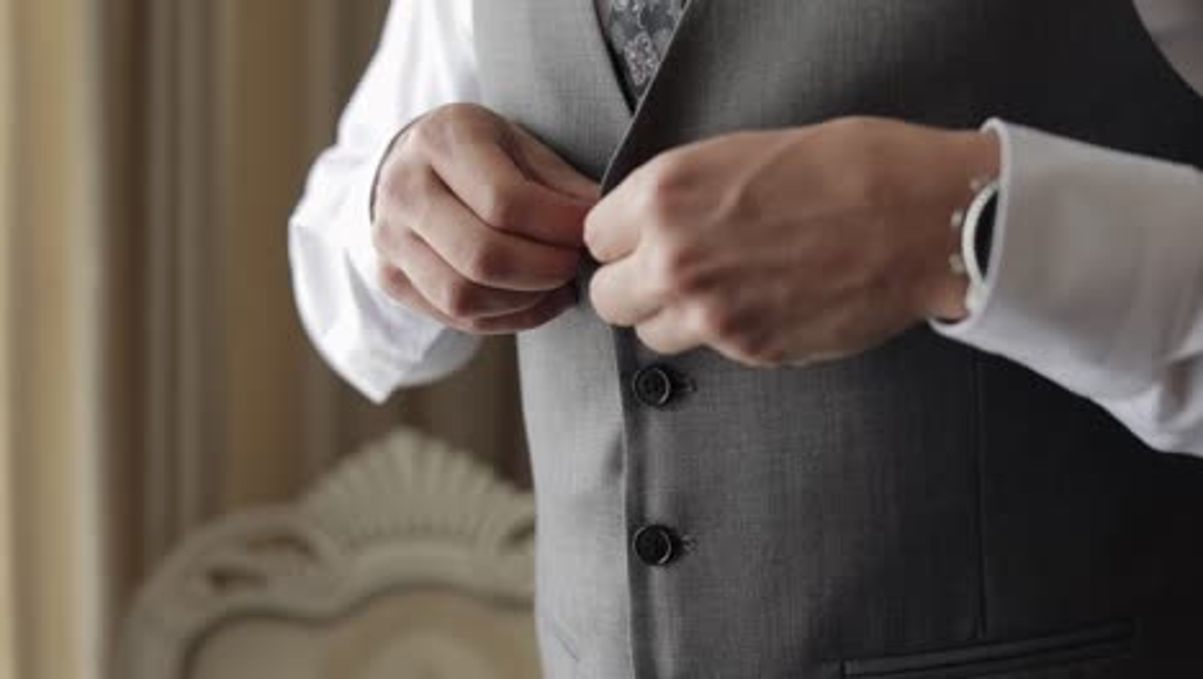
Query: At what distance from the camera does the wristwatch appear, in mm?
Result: 817
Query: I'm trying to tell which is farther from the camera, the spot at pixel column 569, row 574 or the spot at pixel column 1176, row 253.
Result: spot at pixel column 569, row 574
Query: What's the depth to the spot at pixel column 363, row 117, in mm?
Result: 1154
